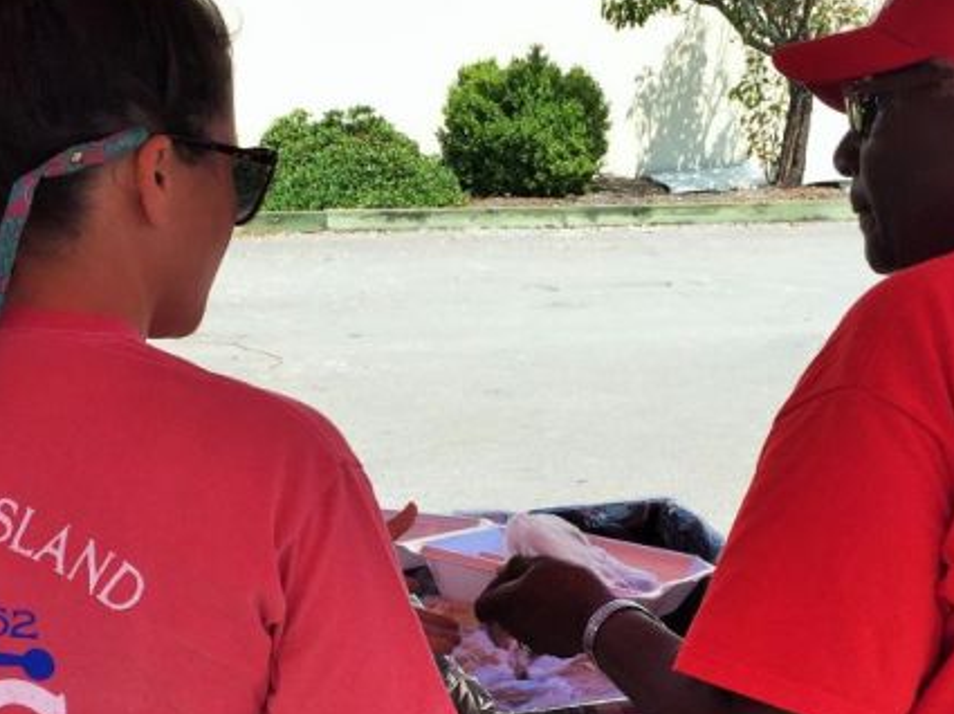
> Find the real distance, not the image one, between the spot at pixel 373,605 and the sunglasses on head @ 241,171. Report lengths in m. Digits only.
0.31
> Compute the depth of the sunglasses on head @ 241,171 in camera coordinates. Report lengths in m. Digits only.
1.46
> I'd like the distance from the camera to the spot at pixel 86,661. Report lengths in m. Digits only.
1.31
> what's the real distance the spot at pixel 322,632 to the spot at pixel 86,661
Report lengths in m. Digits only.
0.13
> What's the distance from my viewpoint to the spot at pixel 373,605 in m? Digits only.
1.33
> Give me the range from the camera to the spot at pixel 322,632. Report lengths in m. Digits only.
1.32
